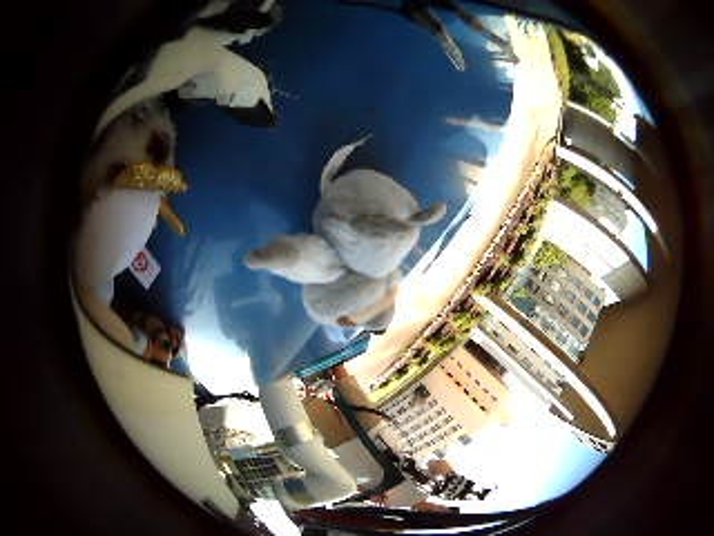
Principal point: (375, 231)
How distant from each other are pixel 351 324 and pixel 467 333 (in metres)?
6.134

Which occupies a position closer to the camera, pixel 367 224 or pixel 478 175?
pixel 367 224

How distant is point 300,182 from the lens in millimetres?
108

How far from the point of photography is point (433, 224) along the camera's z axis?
237mm

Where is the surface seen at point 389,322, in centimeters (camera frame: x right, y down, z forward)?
(1.5, 6.0, 13.2)

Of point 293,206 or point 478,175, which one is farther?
point 478,175

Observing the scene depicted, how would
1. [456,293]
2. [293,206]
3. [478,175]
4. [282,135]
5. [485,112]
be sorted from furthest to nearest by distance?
[456,293] > [478,175] > [485,112] > [293,206] > [282,135]

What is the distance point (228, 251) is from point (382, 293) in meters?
0.120

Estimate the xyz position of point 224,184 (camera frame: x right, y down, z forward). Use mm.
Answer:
(-92, -41, 79)

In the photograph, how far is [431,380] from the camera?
4762 mm

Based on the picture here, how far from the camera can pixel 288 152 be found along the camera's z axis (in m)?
0.093

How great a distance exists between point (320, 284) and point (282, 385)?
1.207 feet

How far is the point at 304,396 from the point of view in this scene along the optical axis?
0.589 metres

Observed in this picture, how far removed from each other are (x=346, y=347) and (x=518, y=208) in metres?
5.421

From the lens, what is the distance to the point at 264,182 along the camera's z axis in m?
0.094

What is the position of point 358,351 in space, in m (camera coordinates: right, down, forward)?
(-0.042, 0.315, 0.471)

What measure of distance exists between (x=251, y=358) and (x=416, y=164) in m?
0.316

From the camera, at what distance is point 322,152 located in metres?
0.105

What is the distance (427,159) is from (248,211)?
172 mm

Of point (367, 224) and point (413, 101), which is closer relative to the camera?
point (367, 224)

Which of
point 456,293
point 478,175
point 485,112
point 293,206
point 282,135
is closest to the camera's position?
point 282,135

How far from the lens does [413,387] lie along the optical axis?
4.135 metres

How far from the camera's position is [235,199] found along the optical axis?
88 millimetres
